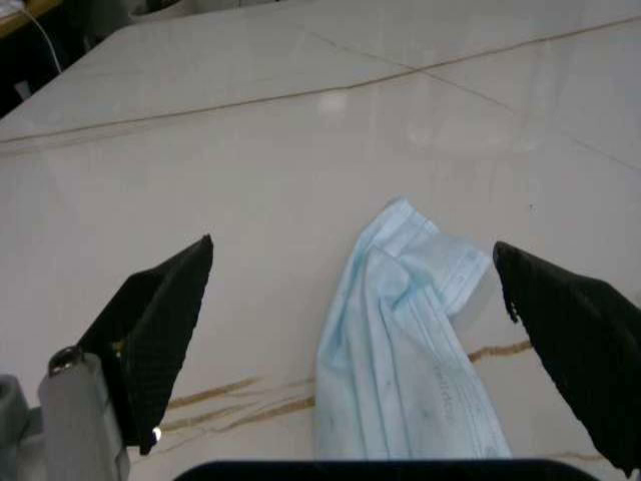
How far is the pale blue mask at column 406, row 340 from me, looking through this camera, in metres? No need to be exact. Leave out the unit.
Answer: 0.20
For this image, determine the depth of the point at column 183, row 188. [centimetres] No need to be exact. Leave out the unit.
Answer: 33
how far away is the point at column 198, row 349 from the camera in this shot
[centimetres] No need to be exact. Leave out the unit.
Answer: 22
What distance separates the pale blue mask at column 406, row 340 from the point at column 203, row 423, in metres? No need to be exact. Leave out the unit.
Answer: 0.13
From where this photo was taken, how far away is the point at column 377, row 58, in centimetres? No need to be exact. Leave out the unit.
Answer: 43
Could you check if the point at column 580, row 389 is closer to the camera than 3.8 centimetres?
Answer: no
